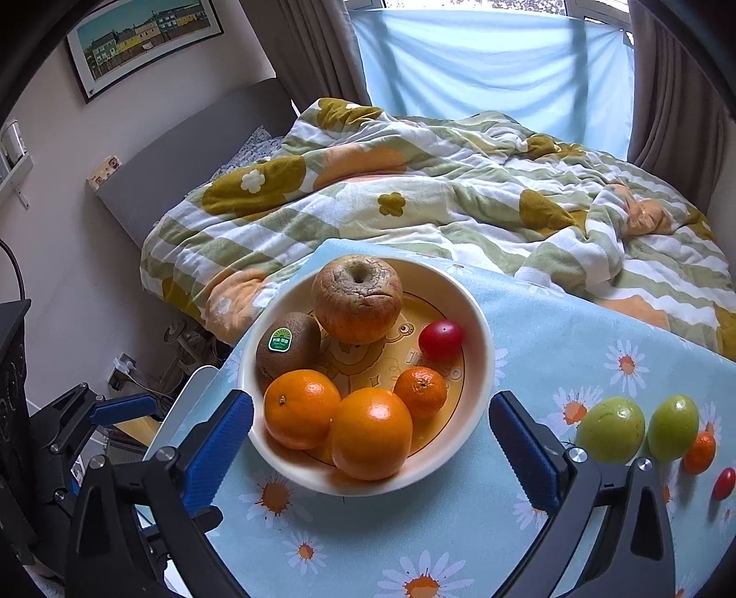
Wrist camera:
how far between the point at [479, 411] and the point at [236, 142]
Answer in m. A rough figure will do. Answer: 1.39 m
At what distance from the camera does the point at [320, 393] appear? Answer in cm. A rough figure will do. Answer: 18 cm
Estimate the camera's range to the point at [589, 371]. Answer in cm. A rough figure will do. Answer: 18 cm
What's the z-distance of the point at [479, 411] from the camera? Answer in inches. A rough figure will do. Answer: 6 in
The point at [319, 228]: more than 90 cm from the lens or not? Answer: no
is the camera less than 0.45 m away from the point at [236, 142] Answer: no
